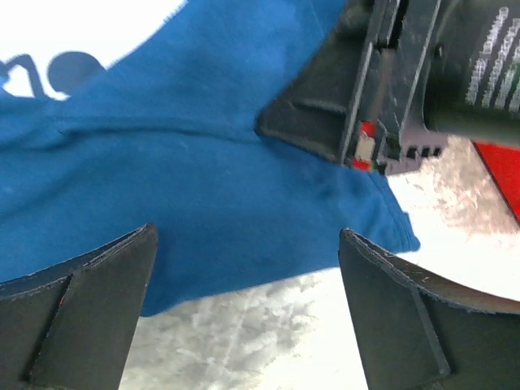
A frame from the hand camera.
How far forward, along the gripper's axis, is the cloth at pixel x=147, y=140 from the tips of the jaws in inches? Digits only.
2.0

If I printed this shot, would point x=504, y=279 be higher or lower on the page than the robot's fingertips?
lower

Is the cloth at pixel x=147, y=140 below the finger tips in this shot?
no

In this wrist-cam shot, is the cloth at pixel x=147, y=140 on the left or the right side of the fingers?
left

